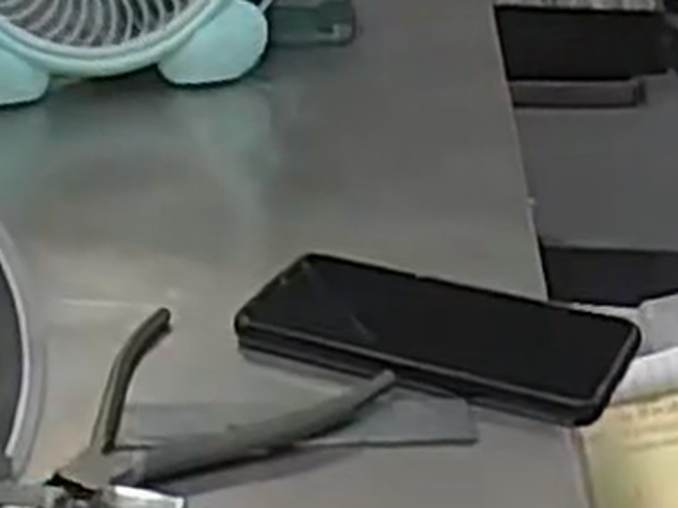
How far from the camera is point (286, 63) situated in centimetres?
96.6

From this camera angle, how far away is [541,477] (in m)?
0.527

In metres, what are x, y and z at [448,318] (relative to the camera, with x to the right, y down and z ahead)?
(0.048, 0.028, 0.600)

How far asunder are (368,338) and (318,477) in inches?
3.26

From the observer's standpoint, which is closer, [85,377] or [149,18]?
[85,377]

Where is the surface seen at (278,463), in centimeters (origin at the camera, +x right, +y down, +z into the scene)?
(-2.3, 7.9, 51.9)

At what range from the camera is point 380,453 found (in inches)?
20.74

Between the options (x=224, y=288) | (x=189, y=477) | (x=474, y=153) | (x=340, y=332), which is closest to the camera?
(x=189, y=477)

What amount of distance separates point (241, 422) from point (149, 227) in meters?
0.227

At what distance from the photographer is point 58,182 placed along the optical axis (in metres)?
0.887

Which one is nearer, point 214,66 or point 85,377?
point 85,377

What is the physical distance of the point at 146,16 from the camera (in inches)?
34.67

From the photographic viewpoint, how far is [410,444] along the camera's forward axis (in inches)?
20.87

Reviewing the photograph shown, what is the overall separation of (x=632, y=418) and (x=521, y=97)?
6.518 ft

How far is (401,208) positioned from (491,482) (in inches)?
9.98

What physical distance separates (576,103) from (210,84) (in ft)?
6.156

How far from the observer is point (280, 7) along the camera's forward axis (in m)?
0.966

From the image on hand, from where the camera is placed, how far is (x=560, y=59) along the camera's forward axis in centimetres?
280.3

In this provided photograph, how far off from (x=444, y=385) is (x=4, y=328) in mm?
181

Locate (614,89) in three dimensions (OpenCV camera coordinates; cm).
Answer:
(55.1, -33.0, 272.3)

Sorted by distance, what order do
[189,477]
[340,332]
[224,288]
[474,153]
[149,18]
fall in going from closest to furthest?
[189,477] → [340,332] → [224,288] → [474,153] → [149,18]

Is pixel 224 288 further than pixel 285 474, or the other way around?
pixel 224 288

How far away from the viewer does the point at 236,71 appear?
0.904 metres
